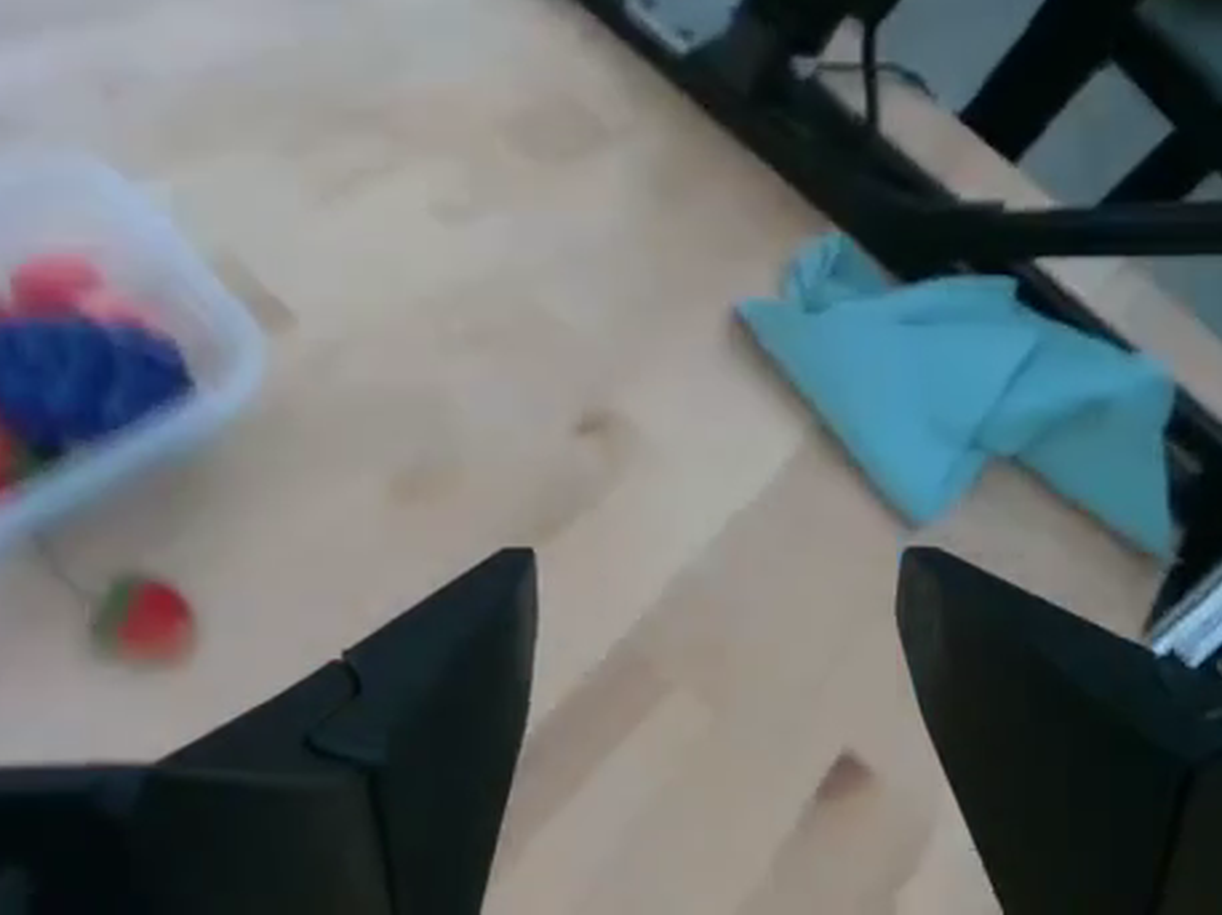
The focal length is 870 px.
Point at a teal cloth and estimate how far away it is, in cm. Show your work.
Location: (961, 396)
Edges: (760, 348), (1165, 454)
Size in pixels = √((1165 - 760)² + (454 - 348)²) = 419 px
Actual size ≈ 20.6 cm
Distance from the camera = focal length × actual size / size in pixels = 870 × 20.6 / 419 = 42.8 cm
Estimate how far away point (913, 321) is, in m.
0.421
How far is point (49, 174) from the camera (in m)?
0.295
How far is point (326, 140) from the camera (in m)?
0.417
